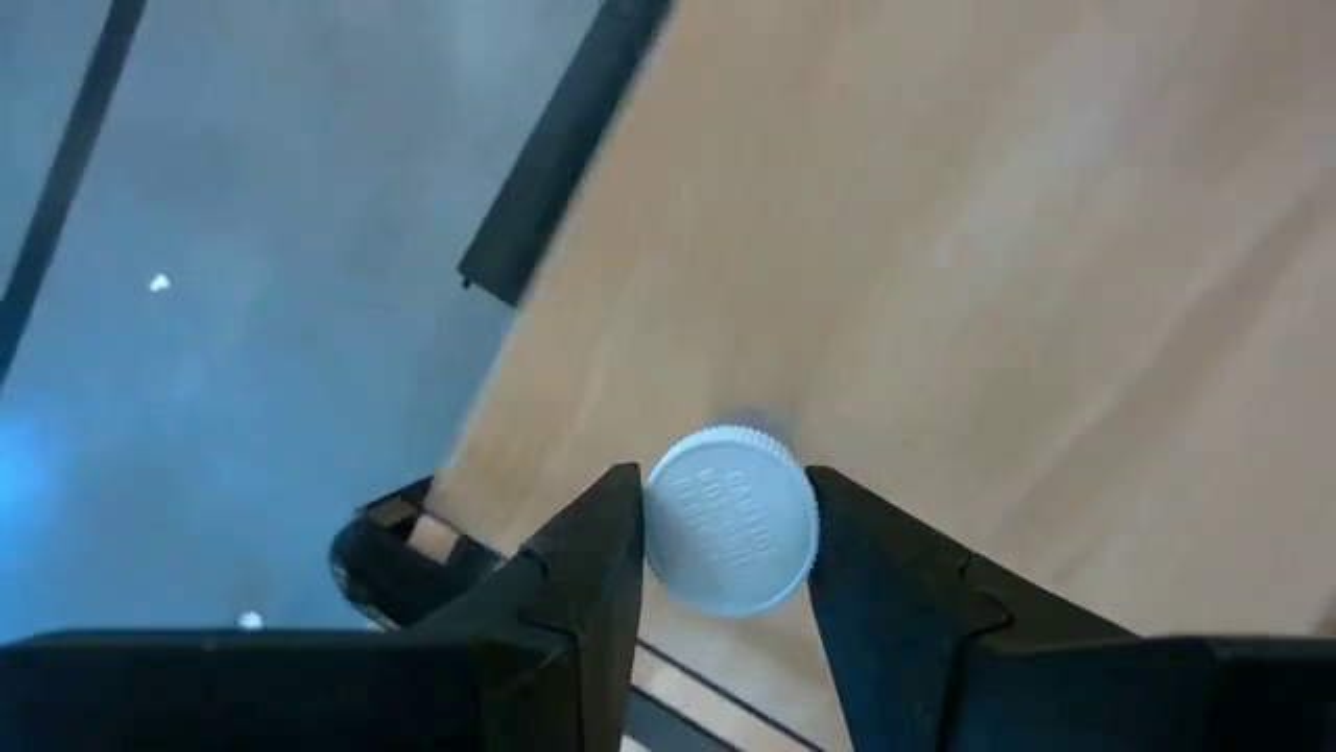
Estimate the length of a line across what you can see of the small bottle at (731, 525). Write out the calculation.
True size ≈ 2.7 cm
Opposite edges: (731, 425), (731, 617)
Size in the image = 617 - 425 = 192 px
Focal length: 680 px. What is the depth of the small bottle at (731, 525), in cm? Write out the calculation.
Distance = focal length · true size / size in the image = 680 · 2.7 / 192 = 9.6 cm
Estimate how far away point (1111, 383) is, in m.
0.149
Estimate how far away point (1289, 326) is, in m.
0.142
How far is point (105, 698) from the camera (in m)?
0.034
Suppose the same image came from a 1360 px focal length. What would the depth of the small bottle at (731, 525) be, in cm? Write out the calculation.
Distance = focal length · true size / size in the image = 1360 · 2.7 / 192 = 19.1 cm
